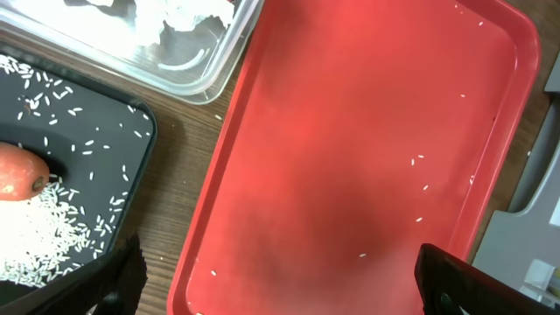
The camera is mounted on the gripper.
> What's the z-distance of the point at <376, 155> from the camera?
I'd say 289 millimetres.
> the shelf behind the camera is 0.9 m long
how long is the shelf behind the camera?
0.9 m
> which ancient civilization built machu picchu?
the inca
> Based on this photo, what's the distance between the point at <492, 295> and the black tray at pixel <104, 131>?
256 millimetres or so.
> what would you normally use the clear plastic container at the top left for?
storing things
> distance camera the black tray at pixel <104, 131>
It's 228 millimetres away.
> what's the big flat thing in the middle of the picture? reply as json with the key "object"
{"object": "red tray"}
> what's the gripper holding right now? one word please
nothing
> Which is the more faraway one, the point at pixel <22, 171> or the point at <400, 14>?
My answer is the point at <400, 14>.
